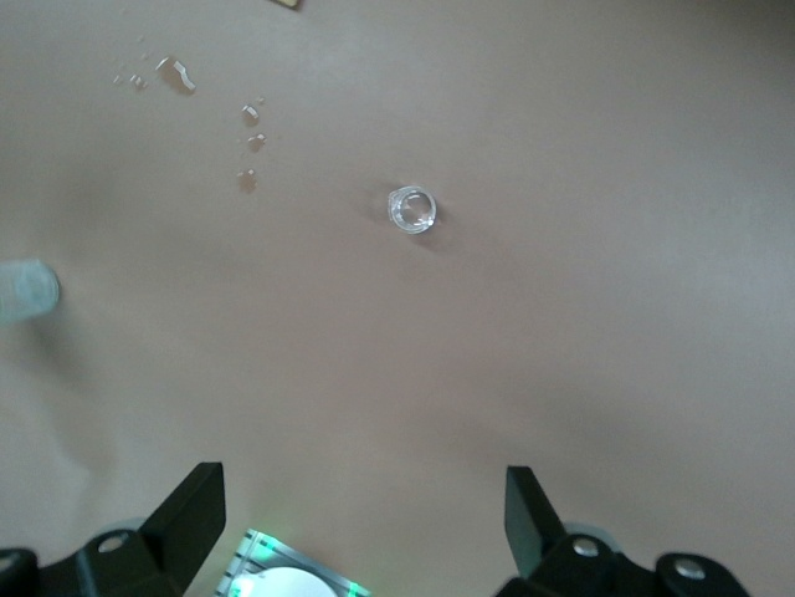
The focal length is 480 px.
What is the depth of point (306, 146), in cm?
55.6
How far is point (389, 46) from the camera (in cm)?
52.1
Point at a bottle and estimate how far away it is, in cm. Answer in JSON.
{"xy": [29, 282], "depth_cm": 59.8}
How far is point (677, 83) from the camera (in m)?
0.49
